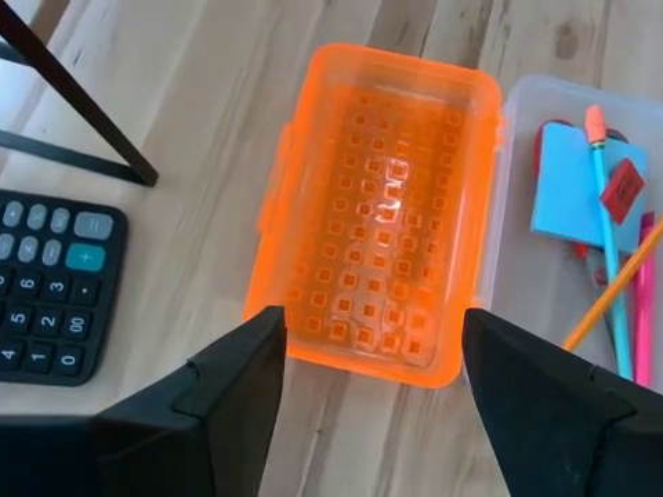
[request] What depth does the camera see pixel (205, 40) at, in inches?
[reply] I'd say 14.0 in.
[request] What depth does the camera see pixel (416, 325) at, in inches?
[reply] I'd say 11.8 in.
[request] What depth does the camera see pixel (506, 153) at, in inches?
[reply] I'd say 11.6 in.
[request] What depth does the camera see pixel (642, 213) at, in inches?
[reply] I'd say 11.8 in.
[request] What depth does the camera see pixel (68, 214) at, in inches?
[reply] I'd say 11.8 in.
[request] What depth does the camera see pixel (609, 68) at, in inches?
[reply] I'd say 13.8 in.
